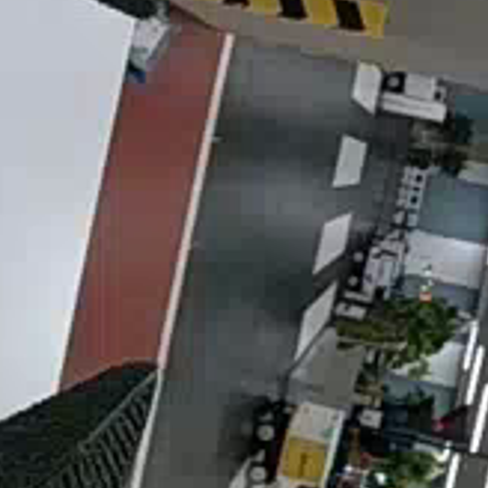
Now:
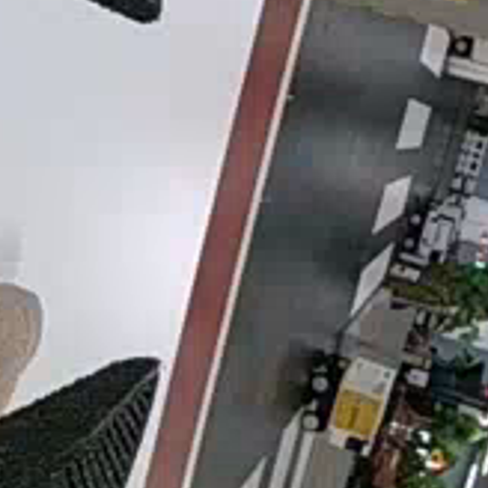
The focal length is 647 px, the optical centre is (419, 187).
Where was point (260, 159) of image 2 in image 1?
[186, 204]
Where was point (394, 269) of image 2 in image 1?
[338, 308]
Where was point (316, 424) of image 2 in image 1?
[264, 475]
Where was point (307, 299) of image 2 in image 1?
[248, 345]
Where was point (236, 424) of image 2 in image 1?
[175, 483]
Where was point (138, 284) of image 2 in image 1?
out of view
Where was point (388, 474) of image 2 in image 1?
out of view
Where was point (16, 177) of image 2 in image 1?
out of view
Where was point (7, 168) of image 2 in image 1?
out of view
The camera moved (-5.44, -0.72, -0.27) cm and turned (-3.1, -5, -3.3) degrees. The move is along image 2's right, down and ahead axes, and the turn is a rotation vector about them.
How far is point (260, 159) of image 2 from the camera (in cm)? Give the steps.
In image 1: (186, 204)
Lens distortion: small
Without the rotation = (186, 204) rotated by (3.1, 5, 3.3) degrees = (248, 158)
Parallax in x = 248 - 260 = -12 px
Pixels from centre = 248 - 419 = -171 px
Depth = (focal length × move right - pixels from centre × move ahead) / parallax = (647 × (-5.44) - (-171) × (-0.27)) / (-12) = (-3519.68 - 46.17) / (-12) = -3565.85 / (-12) = 297.2 cm
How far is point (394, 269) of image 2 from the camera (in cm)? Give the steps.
In image 1: (338, 308)
Lens distortion: small
Without the rotation = (338, 308) rotated by (3.1, 5, 3.3) degrees = (390, 268)
Parallax in x = 390 - 394 = -4 px, too small to triangulate
Estimated depth ≈ 900.9 cm
